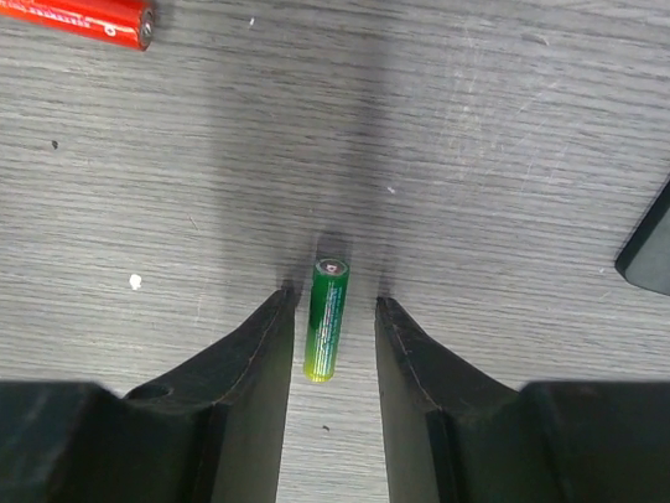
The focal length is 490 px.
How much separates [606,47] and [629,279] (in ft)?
0.219

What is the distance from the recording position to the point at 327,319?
145 mm

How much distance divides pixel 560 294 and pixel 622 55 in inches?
2.77

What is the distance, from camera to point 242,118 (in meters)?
0.120

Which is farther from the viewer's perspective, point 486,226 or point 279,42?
point 486,226

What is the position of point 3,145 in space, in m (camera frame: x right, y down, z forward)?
(-0.085, -0.027, 0.125)

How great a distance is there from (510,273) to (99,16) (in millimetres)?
124

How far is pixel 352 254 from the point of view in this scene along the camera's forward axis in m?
0.141

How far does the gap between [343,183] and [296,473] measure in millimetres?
134

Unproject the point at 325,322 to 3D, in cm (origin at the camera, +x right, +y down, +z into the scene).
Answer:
(-0.3, 2.1, 14.6)

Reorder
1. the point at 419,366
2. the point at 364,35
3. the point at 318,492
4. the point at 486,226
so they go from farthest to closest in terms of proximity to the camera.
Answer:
the point at 318,492, the point at 486,226, the point at 364,35, the point at 419,366

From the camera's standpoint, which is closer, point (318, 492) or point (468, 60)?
point (468, 60)

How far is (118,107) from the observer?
0.119 meters

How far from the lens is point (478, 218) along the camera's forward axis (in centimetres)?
13.4

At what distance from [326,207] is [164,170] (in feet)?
0.144

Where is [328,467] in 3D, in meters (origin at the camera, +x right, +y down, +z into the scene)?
(-0.003, 0.089, 0.199)

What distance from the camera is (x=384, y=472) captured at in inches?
7.92

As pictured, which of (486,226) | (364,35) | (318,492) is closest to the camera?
(364,35)

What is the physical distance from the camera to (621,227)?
0.135m

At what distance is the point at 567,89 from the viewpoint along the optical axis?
11.4 cm

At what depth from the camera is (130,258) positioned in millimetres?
143

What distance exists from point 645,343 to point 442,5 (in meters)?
0.129
